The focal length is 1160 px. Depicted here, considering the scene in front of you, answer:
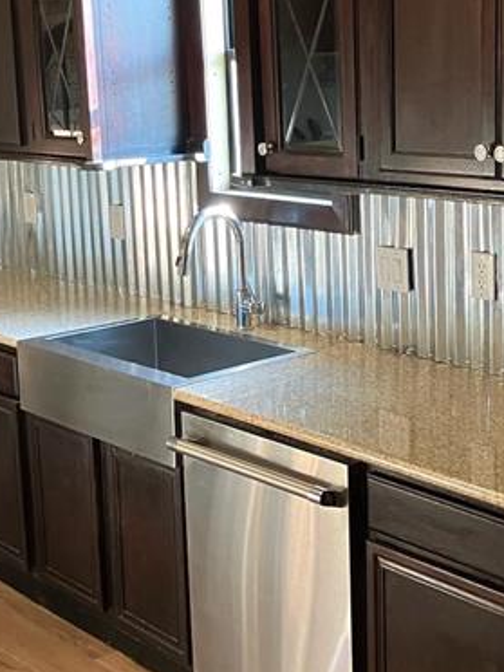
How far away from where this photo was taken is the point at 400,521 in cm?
241

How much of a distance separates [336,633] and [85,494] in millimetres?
1057

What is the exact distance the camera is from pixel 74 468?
3.43 meters

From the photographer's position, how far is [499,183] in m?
2.38

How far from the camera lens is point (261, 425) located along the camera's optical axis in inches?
106

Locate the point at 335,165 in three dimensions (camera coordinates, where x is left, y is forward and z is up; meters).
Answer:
(-0.20, 2.74, 0.41)

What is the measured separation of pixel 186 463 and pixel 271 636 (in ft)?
1.55

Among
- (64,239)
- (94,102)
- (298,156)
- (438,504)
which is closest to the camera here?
(438,504)

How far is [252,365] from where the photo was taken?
10.1 feet

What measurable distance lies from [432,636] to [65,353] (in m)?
1.44

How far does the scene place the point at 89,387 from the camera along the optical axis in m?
3.27

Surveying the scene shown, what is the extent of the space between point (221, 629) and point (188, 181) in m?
1.46

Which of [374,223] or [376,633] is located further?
[374,223]

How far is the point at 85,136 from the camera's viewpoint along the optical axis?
11.6 ft

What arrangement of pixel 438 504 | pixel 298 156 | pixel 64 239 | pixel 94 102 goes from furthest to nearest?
pixel 64 239, pixel 94 102, pixel 298 156, pixel 438 504

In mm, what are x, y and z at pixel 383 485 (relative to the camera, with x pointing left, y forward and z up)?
(-275, 2433, -309)

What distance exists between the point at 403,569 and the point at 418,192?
2.68 feet

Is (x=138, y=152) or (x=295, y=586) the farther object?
(x=138, y=152)

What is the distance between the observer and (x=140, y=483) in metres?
3.17

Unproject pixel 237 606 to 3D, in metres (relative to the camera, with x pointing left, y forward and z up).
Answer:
(0.03, 2.87, -0.65)

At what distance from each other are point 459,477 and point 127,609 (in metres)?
1.43

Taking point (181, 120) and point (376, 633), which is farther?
point (181, 120)

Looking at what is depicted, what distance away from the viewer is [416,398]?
2.72 metres
